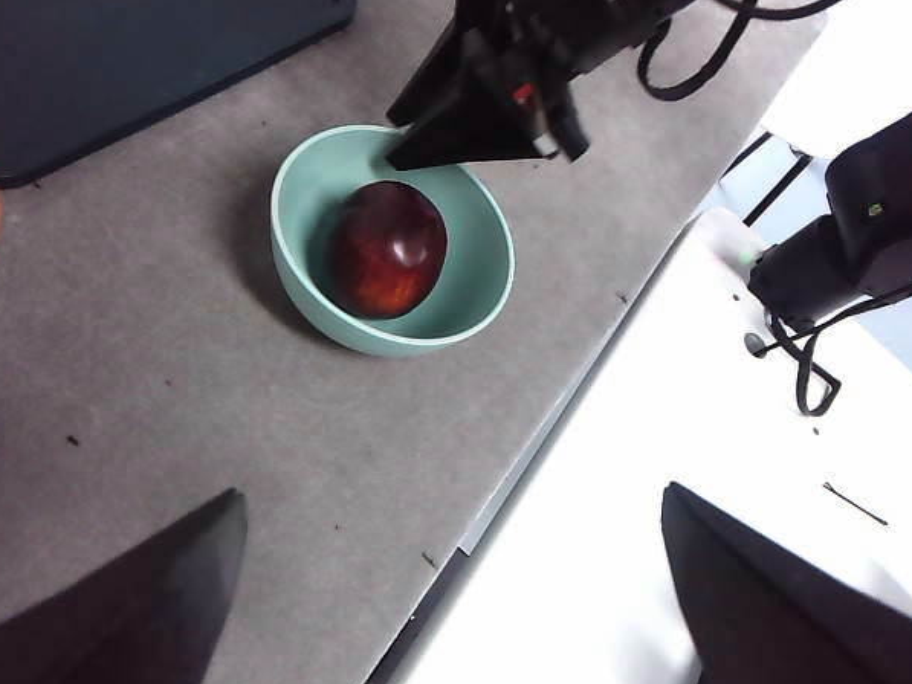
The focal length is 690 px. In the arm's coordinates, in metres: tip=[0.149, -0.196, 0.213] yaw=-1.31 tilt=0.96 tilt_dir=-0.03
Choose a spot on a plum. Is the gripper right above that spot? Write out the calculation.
Plum: at (387, 249)
Where the gripper would land: (276, 651)
Gap right in the image ≈ 0.018 m
Gap up in the image ≈ 0.160 m
Image right, in the arm's axes = (cos(yaw), sin(yaw)) = (cos(-1.31), sin(-1.31)) = (0.258, -0.966)
Image up, in the arm's axes = (-sin(yaw), cos(yaw)) = (0.966, 0.258)
Move = gap right × image right + gap up × image up = 0.018 × (0.258, -0.966) + 0.160 × (0.966, 0.258) = (0.159, 0.024) m
Goal = tip + move = (0.149, -0.196) + (0.159, 0.024) = (0.308, -0.172) m
Length of the move = √(0.159² + 0.024²) = 0.161 m
Lined up (within 0.02 m)? 0.161 ≥ 0.02, so no
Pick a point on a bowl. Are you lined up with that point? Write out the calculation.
Bowl: at (289, 200)
Where the gripper would land: (276, 651)
Gap right in the image ≈ -0.026 m
Gap up in the image ≈ 0.192 m
Image right, in the arm's axes = (cos(yaw), sin(yaw)) = (cos(-1.31), sin(-1.31)) = (0.258, -0.966)
Image up, in the arm's axes = (-sin(yaw), cos(yaw)) = (0.966, 0.258)
Move = gap right × image right + gap up × image up = -0.026 × (0.258, -0.966) + 0.192 × (0.966, 0.258) = (0.179, 0.075) m
Goal = tip + move = (0.149, -0.196) + (0.179, 0.075) = (0.328, -0.121) m
Length of the move = √(0.179² + 0.075²) = 0.194 m
Lined up (within 0.02 m)? 0.194 ≥ 0.02, so no
